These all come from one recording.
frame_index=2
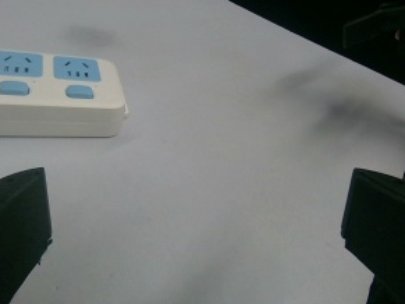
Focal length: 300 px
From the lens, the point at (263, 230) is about 21.0 centimetres away.
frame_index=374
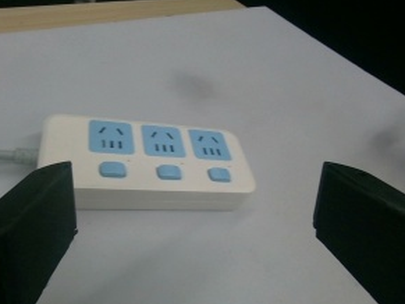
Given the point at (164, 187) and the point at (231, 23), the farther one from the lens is the point at (231, 23).
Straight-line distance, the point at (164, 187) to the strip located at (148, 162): 2.4 centimetres.
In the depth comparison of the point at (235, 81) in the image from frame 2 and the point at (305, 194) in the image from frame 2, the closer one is the point at (305, 194) in the image from frame 2.
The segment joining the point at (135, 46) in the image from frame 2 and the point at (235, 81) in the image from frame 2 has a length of 12.4 centimetres.
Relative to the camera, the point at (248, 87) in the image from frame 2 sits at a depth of 36.0 centimetres.
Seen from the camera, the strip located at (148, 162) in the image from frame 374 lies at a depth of 22.6 centimetres.
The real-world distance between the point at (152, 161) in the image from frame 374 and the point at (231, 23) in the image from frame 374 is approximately 39.5 centimetres.
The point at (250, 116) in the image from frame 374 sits 37.0 centimetres from the camera.
